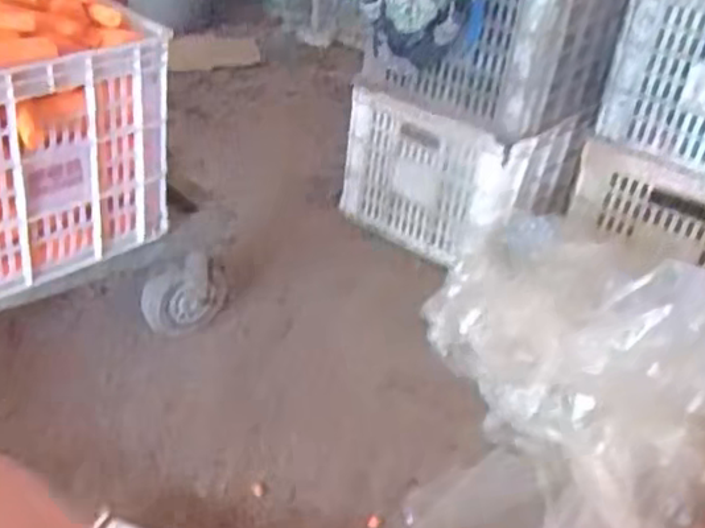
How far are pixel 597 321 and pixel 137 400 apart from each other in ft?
2.002

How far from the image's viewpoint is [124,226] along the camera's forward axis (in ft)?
3.432

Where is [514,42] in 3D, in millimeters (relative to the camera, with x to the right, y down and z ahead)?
(241, -333, 1236)

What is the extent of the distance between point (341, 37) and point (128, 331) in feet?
3.938

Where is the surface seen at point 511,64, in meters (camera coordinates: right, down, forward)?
(0.240, -0.305, 1.254)

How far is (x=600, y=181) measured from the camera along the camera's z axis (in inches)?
53.36

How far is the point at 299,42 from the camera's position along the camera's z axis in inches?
93.93

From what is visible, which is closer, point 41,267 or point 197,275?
point 41,267

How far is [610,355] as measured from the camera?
107.7cm

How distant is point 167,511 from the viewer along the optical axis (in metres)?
1.008

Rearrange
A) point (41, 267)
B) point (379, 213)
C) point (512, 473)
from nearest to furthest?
point (41, 267) → point (512, 473) → point (379, 213)

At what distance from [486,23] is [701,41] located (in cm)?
29.2

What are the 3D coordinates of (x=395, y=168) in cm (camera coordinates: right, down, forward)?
(7.5, -17.3, 147.8)

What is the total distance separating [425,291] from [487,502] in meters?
0.412

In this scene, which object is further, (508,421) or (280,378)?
(280,378)

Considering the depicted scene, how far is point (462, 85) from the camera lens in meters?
1.327

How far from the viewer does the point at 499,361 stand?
3.932ft

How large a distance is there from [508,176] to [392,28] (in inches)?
12.01

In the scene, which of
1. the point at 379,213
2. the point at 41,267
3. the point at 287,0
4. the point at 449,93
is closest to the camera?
the point at 41,267

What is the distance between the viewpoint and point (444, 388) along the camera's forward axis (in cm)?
122.9

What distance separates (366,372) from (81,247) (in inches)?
19.49

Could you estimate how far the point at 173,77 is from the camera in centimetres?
203.6

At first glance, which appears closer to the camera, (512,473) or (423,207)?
(512,473)
